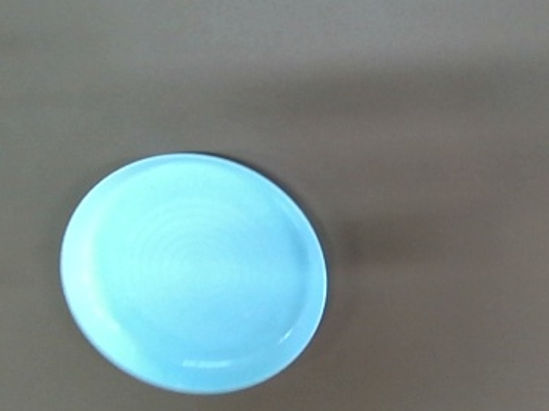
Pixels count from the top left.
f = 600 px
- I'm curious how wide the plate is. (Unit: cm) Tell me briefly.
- Maybe 19.1 centimeters.
